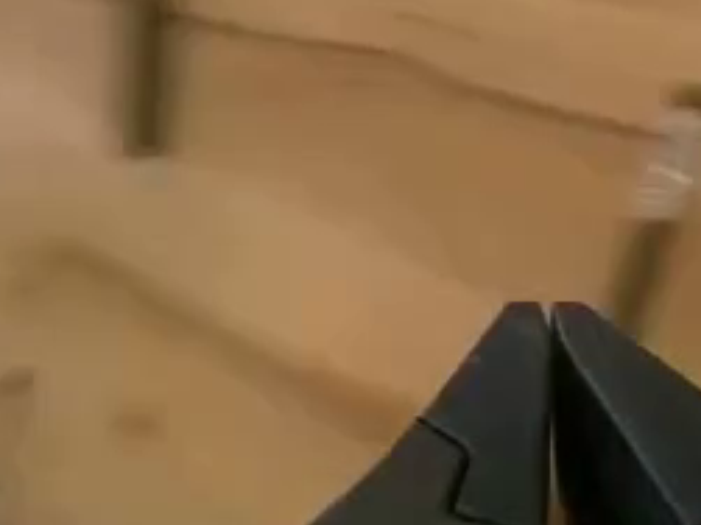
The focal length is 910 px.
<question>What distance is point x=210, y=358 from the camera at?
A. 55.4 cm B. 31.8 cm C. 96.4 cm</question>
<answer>B</answer>
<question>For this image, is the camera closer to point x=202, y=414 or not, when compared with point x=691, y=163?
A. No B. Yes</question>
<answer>A</answer>
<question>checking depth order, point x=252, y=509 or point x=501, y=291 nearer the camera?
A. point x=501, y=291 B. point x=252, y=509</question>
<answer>A</answer>
